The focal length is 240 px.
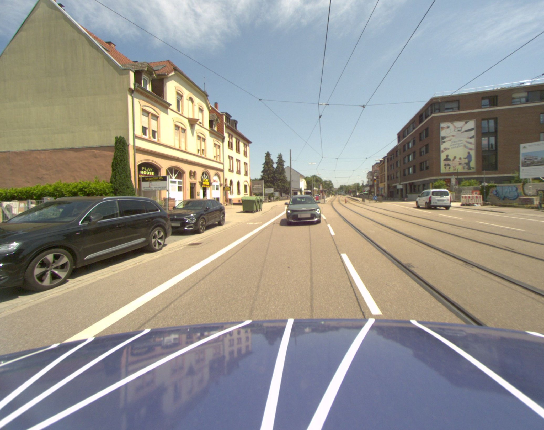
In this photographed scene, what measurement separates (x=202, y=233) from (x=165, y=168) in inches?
471

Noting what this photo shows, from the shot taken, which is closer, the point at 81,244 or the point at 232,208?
the point at 81,244

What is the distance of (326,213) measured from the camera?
18006mm

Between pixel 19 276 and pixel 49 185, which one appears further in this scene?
pixel 49 185

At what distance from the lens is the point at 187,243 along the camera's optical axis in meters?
9.57

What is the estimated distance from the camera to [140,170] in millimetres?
18505

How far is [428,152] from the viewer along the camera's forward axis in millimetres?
39943

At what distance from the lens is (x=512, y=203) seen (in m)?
19.9

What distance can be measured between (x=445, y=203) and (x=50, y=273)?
2295 cm

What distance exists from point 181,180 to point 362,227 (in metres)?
18.7

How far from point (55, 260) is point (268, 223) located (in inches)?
423

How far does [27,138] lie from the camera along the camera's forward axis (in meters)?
18.7

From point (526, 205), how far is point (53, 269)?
27.5 meters

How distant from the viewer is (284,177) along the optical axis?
7816 cm

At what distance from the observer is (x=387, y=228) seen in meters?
10.2

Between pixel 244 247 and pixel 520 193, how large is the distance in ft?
88.4

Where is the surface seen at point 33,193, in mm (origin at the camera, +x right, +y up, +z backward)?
(-15777, 1474, -17293)

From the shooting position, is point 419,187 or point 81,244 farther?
point 419,187

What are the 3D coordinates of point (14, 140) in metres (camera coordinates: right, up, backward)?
(-18.88, 5.57, -19.00)

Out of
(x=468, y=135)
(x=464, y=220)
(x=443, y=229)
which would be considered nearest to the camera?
(x=443, y=229)

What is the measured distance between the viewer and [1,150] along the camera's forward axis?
19317 millimetres

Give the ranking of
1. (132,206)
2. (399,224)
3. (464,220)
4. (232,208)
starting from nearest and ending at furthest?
1. (132,206)
2. (399,224)
3. (464,220)
4. (232,208)

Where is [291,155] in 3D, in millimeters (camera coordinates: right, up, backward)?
(4718, 14121, -55339)
